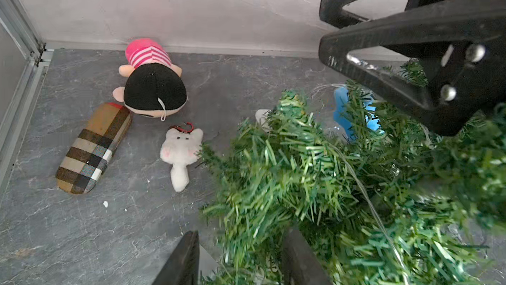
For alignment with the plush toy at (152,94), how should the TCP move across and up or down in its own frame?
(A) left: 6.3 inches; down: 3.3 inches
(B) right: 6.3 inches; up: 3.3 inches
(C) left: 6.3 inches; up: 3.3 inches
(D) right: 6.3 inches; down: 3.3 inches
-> A
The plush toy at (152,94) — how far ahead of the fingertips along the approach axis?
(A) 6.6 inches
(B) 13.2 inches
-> B
